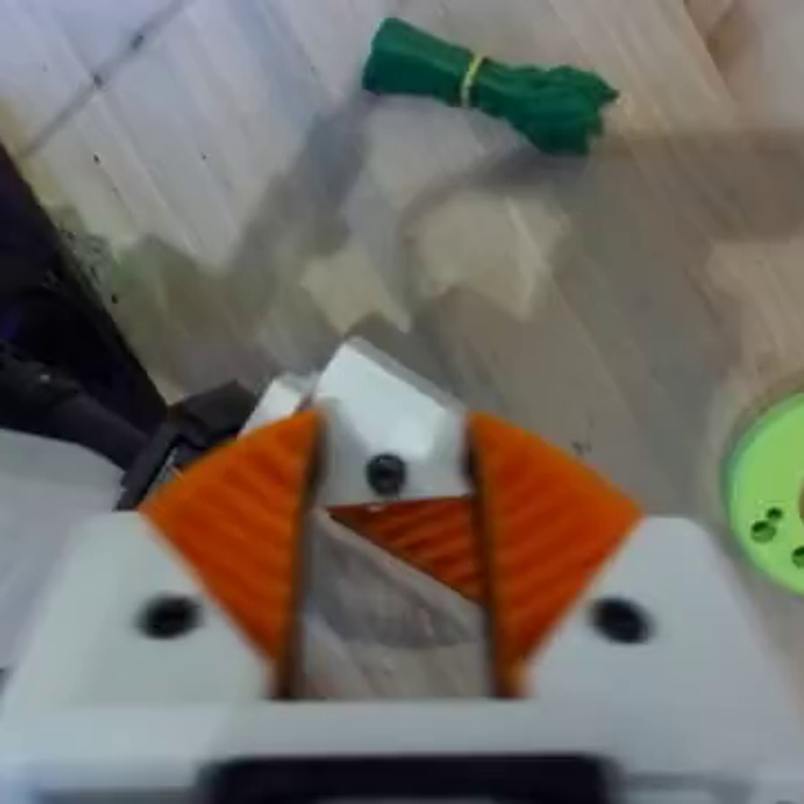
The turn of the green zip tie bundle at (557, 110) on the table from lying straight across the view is 19 degrees.
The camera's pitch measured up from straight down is 20 degrees.
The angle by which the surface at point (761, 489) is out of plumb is 88 degrees.
